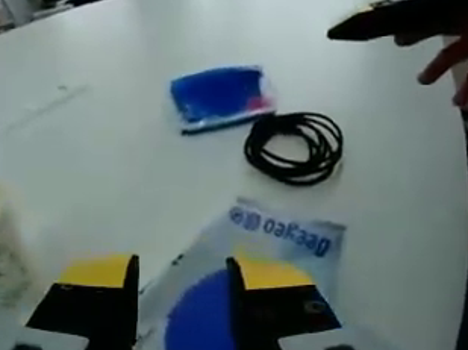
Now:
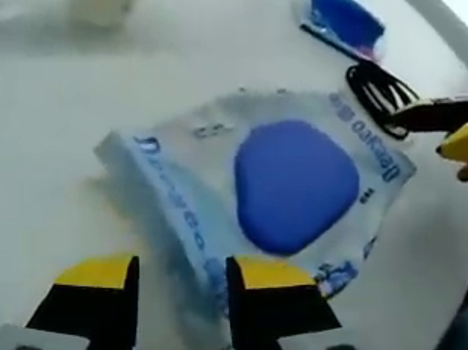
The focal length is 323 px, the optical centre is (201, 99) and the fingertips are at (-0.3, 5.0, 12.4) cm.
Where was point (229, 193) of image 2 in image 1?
out of view
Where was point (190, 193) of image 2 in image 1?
out of view
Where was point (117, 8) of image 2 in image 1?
[16, 274]
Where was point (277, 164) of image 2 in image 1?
[199, 335]
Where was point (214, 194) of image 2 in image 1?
out of view
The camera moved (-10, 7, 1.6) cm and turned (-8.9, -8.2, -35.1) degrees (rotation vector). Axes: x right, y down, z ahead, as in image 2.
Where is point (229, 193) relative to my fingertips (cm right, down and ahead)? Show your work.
Match in image 1: out of view, so can't triangulate
Depth by eye ≈ 15.9 cm
Right of the camera ≈ 1.4 cm
Down from the camera ≈ 4.8 cm
From the fingertips = (right, down, depth) − fingertips = (1.4, 4.8, 15.9) − (-0.3, 5.0, 12.4) = (1.7, -0.2, 3.5) cm
Is that point where the fingertips would close? no
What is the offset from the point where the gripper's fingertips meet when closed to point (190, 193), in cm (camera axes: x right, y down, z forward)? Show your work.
Match in image 1: out of view, so can't triangulate
Depth by eye ≈ 14.6 cm
Right of the camera ≈ -0.5 cm
Down from the camera ≈ 4.4 cm
From the fingertips = (right, down, depth) − fingertips = (-0.5, 4.4, 14.6) − (-0.3, 5.0, 12.4) = (-0.2, -0.6, 2.2) cm
Is that point where the fingertips would close? no
